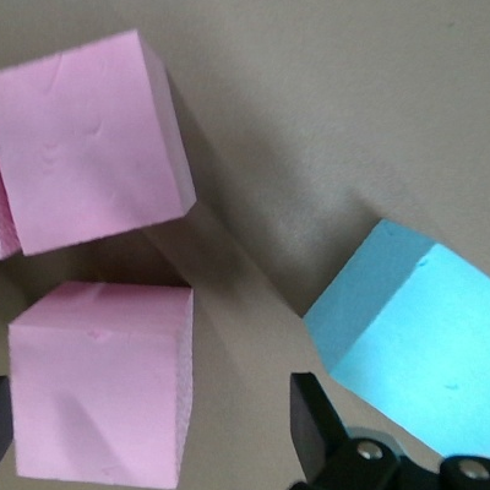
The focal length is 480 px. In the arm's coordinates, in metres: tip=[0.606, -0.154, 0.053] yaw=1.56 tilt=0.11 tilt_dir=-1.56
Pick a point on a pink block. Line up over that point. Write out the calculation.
Pink block: at (102, 390)
Spot straight below the gripper: (151, 381)
Gap right in the picture ≈ -0.017 m
Gap up in the picture ≈ -0.003 m
Picture right, in the arm's axes = (cos(yaw), sin(yaw)) = (cos(1.56), sin(1.56)) = (0.011, 1.000)
Picture up, in the arm's axes = (-sin(yaw), cos(yaw)) = (-1.000, 0.011)
Move = gap right · picture right + gap up · picture up = -0.017 · (0.011, 1.000) + (-0.003) · (-1.000, 0.011) = (0.003, -0.017) m
Goal = tip + move = (0.606, -0.154) + (0.003, -0.017) = (0.609, -0.171) m
Length of the move = √(0.003² + (-0.017)²) = 0.017 m
Already lined up (within 0.02 m)? 0.017 < 0.02, so yes
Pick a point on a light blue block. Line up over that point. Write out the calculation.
Light blue block: at (413, 328)
Spot straight below the gripper: (151, 381)
Gap right in the picture ≈ 0.086 m
Gap up in the picture ≈ 0.021 m
Picture right, in the arm's axes = (cos(yaw), sin(yaw)) = (cos(1.56), sin(1.56)) = (0.011, 1.000)
Picture up, in the arm's axes = (-sin(yaw), cos(yaw)) = (-1.000, 0.011)
Move = gap right · picture right + gap up · picture up = 0.086 · (0.011, 1.000) + 0.021 · (-1.000, 0.011) = (-0.020, 0.086) m
Goal = tip + move = (0.606, -0.154) + (-0.020, 0.086) = (0.586, -0.068) m
Length of the move = √((-0.020)² + 0.086²) = 0.088 m
Already lined up (within 0.02 m)? 0.088 ≥ 0.02, so no
